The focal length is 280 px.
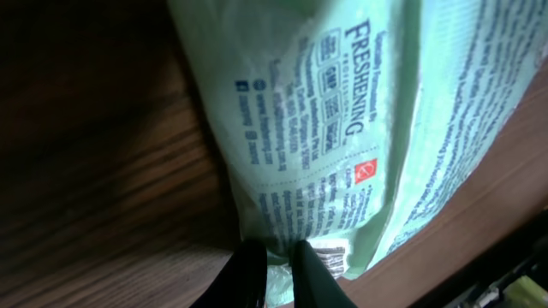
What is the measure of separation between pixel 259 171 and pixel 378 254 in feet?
0.243

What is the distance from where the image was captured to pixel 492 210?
0.230 m

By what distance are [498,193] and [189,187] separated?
0.238 m

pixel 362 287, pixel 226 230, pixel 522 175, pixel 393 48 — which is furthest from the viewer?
pixel 522 175

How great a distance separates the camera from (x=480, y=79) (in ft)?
0.243

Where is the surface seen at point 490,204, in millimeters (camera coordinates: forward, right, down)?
(215, 169, 39)

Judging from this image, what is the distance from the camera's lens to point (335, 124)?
6.6 centimetres

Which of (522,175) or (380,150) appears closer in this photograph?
(380,150)

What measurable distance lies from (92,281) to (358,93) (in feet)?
0.265

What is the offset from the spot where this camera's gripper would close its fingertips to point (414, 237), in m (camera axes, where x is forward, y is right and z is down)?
(0.079, 0.090, 0.019)

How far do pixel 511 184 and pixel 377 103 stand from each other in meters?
0.214

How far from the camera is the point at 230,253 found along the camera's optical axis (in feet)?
0.303

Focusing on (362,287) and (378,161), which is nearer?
(378,161)

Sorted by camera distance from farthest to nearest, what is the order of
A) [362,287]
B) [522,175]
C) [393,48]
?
[522,175], [362,287], [393,48]

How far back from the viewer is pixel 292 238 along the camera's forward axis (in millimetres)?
87

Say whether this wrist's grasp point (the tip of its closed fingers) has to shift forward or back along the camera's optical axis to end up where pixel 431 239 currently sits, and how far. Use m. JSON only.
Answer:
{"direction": "forward", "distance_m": 0.103}

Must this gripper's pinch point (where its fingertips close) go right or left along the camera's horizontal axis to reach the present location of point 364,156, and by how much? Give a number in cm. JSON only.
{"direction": "right", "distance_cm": 2.6}

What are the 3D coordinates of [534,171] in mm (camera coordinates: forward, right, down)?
(218, 207, 14)

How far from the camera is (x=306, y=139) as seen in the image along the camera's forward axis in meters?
0.065

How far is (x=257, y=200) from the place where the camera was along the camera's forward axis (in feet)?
0.243

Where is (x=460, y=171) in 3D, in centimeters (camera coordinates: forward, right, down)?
(9.8, 6.6, 0.6)

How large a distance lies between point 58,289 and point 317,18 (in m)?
0.085

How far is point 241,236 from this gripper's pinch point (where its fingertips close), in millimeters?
14

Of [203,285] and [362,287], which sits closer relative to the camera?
[203,285]

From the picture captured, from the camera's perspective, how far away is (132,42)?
45mm

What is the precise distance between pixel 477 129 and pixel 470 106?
1.2cm

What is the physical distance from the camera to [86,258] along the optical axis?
0.216 feet
